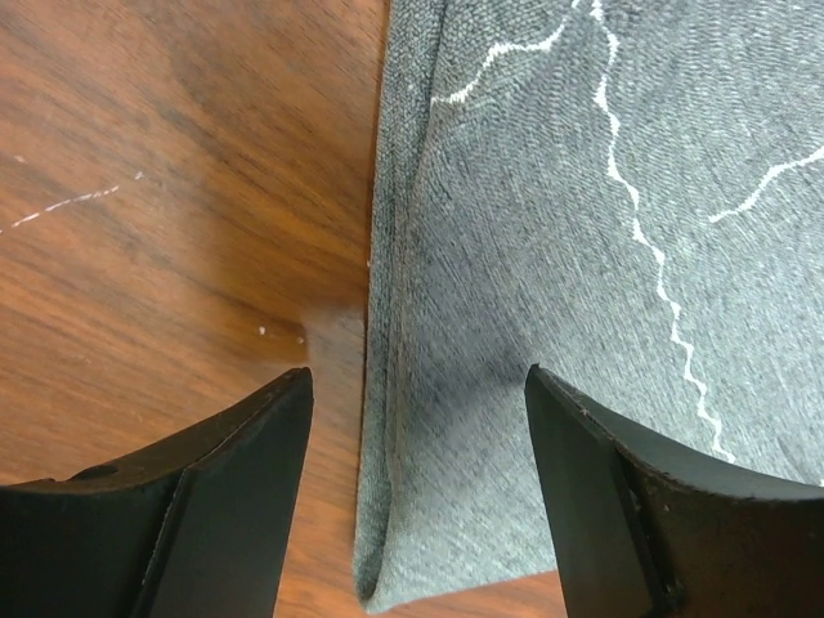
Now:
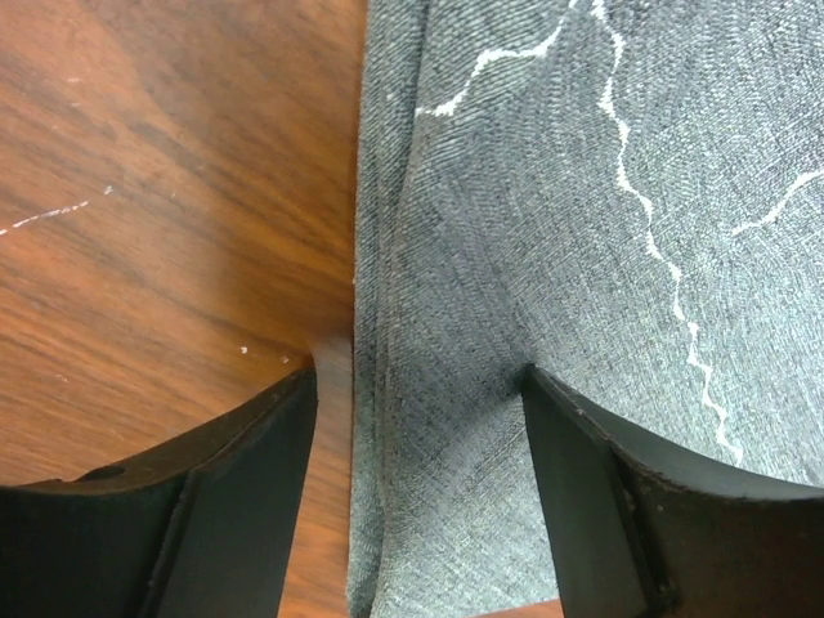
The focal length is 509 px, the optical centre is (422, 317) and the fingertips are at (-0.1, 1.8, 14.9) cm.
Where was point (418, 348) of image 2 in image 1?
[428, 324]
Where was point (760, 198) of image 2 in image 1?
[736, 188]
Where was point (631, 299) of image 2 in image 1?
[619, 281]
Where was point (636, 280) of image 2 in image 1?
[623, 262]
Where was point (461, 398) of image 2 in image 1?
[466, 377]
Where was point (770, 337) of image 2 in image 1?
[746, 317]
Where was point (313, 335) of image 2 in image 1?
[327, 315]
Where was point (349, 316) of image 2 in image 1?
[363, 296]
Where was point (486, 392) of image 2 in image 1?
[488, 372]
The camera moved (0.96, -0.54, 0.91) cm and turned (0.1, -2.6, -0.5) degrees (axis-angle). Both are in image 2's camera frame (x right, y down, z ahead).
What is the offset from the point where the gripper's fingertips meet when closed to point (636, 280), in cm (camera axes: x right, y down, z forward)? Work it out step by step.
Same point in image 1: (623, 262)
Lens distortion: small
Corrected for the turn = (623, 262) rotated by (-0.1, 2.6, 0.5) degrees = (651, 264)
Shift in y = 264 − 280 = -16 px
Pixels from centre = 264 − 317 = -53 px
Depth = (focal length × move down − pixels from centre × move ahead) / shift = (509 × (-0.54) − (-53) × 0.91) / (-16) = (-274.86 − (-48.23)) / (-16) = -226.63 / (-16) = 14.2 cm
Right of the camera = (x − centre x) × depth / focal length = (636 − 422) × 14.2 / 509 = 6.0 cm
Down from the camera = (y − centre y) × depth / focal length = (280 − 317) × 14.2 / 509 = -1.0 cm
From the fingertips = (right, down, depth) − fingertips = (6.0, -1.0, 14.2) − (-0.1, 1.8, 14.9) = (6.1, -2.8, -0.7) cm
Would the fingertips close on that exact spot? no
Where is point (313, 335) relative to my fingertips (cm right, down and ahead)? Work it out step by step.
Same point in image 1: (327, 315)
Lens distortion: small
Corrected for the turn = (327, 315) rotated by (-0.1, 2.6, 0.5) degrees = (351, 315)
Shift in x = 351 − 313 = 38 px
Pixels from centre = 351 − 422 = -71 px
Depth = (focal length × move right − pixels from centre × move ahead) / shift = (509 × 0.96 − (-71) × 0.91) / 38 = (488.64 − (-64.61)) / 38 = 553.25 / 38 = 14.6 cm
Right of the camera = (x − centre x) × depth / focal length = (313 − 422) × 14.6 / 509 = -3.1 cm
Down from the camera = (y − centre y) × depth / focal length = (335 − 317) × 14.6 / 509 = 0.5 cm
From the fingertips = (right, down, depth) − fingertips = (-3.1, 0.5, 14.6) − (-0.1, 1.8, 14.9) = (-3.0, -1.3, -0.3) cm
Would the fingertips close on that exact spot? maybe
